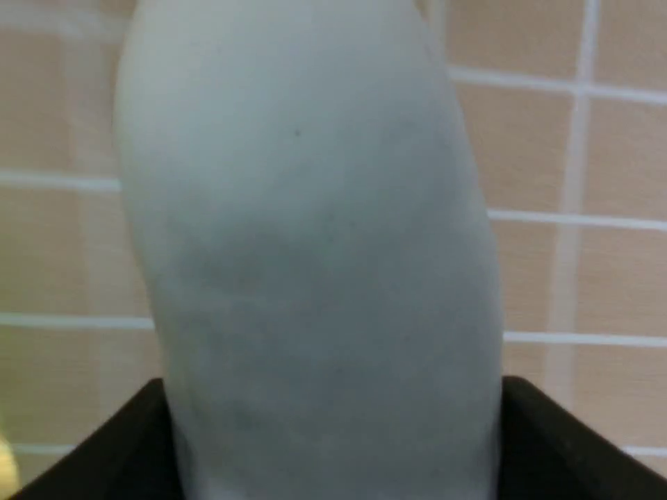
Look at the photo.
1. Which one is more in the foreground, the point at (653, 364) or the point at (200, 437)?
the point at (200, 437)
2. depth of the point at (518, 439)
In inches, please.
3.9 in
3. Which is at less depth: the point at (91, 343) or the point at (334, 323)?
the point at (334, 323)
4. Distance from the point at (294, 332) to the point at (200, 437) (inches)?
1.0 in
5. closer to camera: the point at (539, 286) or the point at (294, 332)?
the point at (294, 332)
